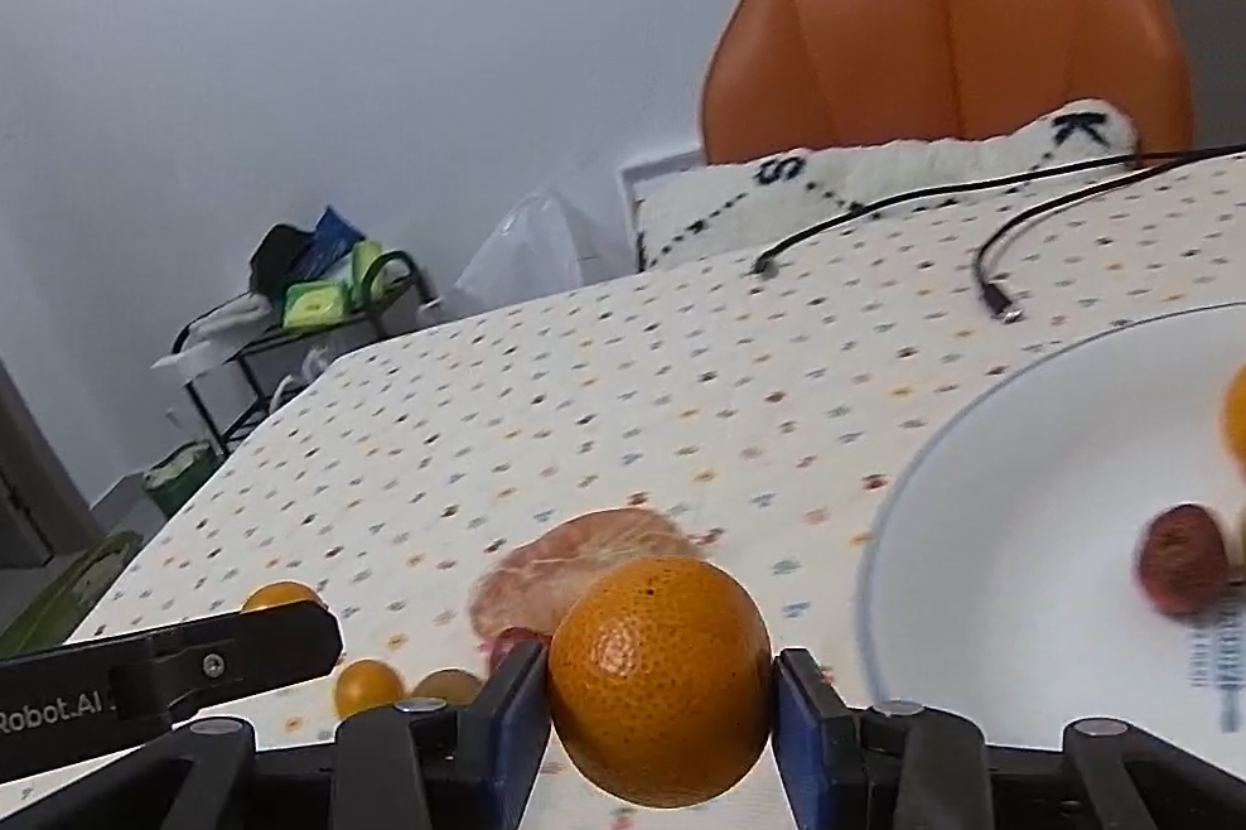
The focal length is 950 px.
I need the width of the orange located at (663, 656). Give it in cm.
Best guess: 3.0 centimetres.
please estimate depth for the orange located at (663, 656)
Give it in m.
0.122 metres, roughly.
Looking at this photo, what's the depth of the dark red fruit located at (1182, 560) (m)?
Around 0.198 metres.
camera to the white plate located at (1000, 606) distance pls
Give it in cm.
The depth is 22.3 centimetres.
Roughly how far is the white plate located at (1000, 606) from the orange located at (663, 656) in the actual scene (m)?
Around 0.131 metres, point to point.
